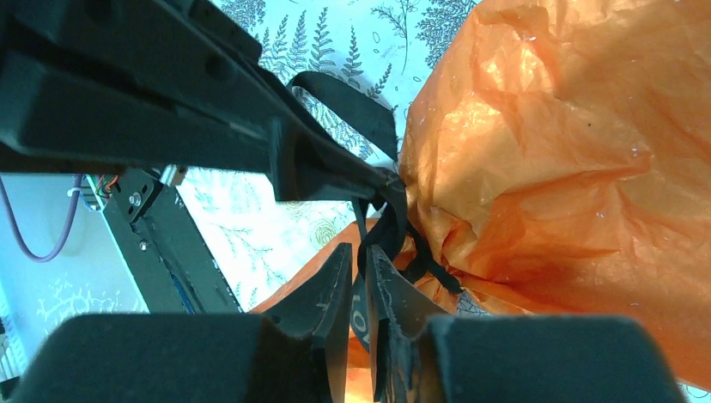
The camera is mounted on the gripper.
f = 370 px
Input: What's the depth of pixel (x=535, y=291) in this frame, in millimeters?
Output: 171 millimeters.
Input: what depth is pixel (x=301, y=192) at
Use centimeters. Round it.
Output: 13 centimeters.
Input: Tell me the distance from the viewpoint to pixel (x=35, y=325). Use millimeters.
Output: 549 millimeters.
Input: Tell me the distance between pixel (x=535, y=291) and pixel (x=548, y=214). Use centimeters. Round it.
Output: 4 centimeters.
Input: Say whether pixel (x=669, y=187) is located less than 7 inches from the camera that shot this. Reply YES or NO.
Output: YES.
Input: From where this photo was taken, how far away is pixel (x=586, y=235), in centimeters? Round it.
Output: 15 centimeters.
